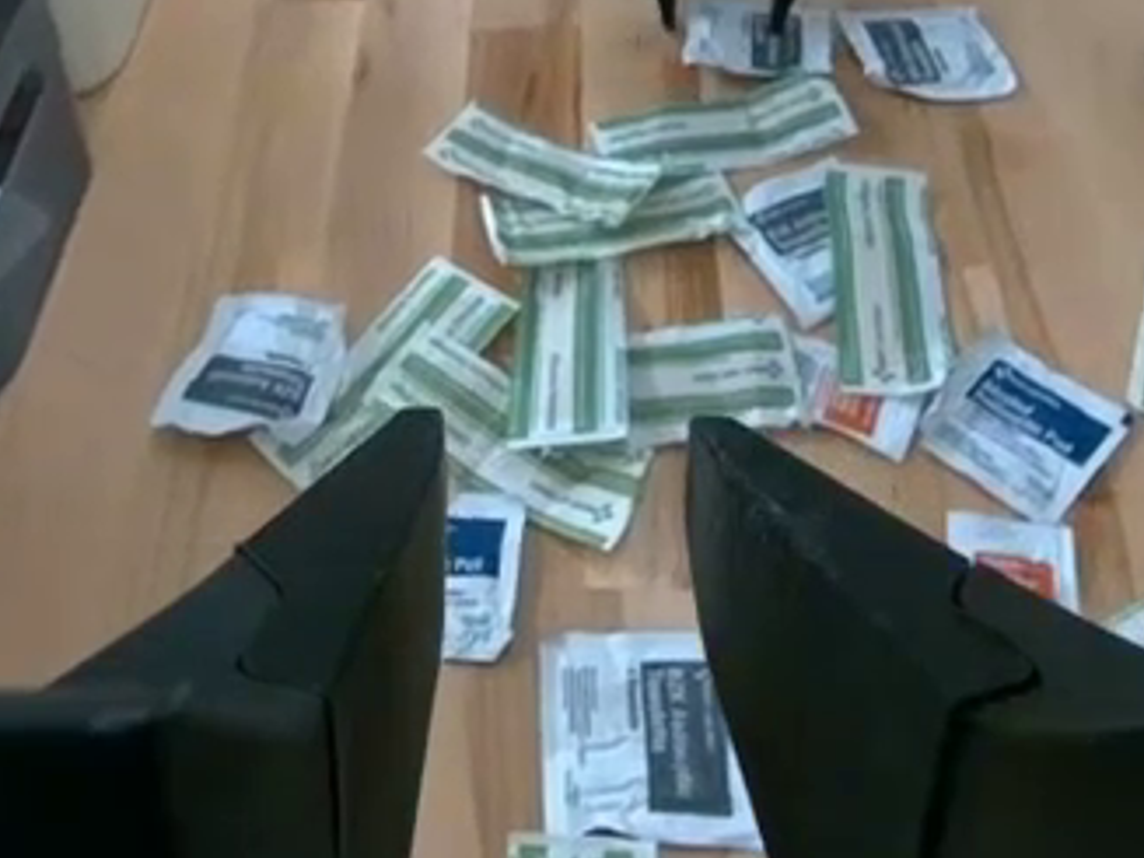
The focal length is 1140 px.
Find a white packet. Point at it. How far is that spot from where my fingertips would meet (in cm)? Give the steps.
Where the fingertips would meet: pixel (585, 484), depth ≈ 11.0 cm
White packet: pixel (257, 376), depth ≈ 34.5 cm
Ahead = object depth − fingertip depth = 34.5 − 11.0 = 23.5 cm
Right of the fingertips ≈ -7.8 cm
Down from the fingertips ≈ 0.8 cm
Total distance = √(ahead² + right² + down²) = √(23.5² + (-7.8)² + 0.8²) = 24.8 cm
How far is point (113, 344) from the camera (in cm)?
36.2
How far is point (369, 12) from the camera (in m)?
0.457
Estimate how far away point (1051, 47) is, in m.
0.422
